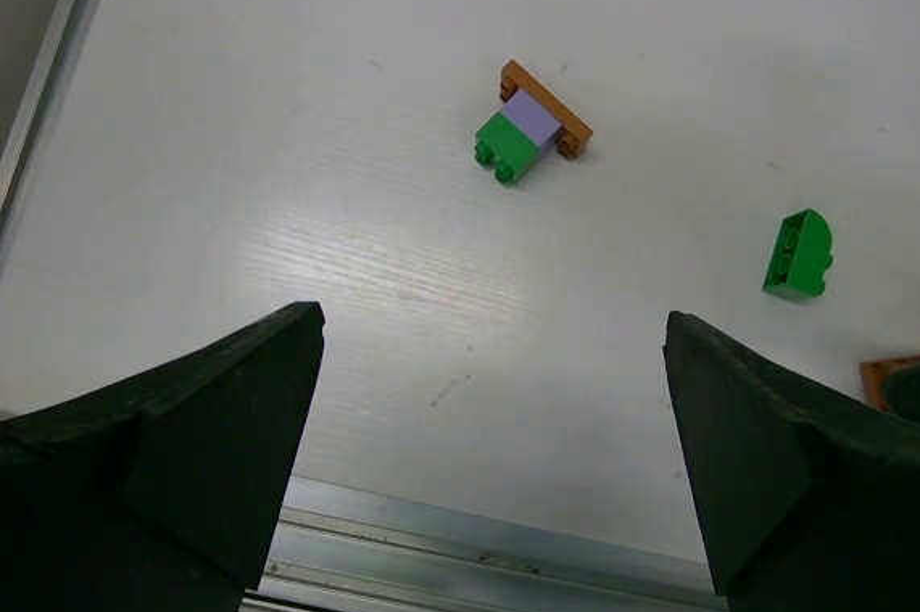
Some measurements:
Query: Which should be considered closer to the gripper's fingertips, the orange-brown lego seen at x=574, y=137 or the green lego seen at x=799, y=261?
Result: the orange-brown lego
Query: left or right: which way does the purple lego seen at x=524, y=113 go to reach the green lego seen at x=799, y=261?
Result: right
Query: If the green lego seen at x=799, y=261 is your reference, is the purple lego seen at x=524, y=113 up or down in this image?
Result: up
